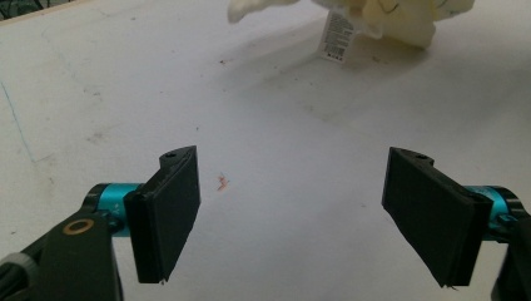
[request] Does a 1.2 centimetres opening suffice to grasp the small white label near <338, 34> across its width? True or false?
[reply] False.
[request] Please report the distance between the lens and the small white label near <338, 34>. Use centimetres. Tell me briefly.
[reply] Measured from the camera, the small white label near <338, 34> is 25.6 centimetres away.
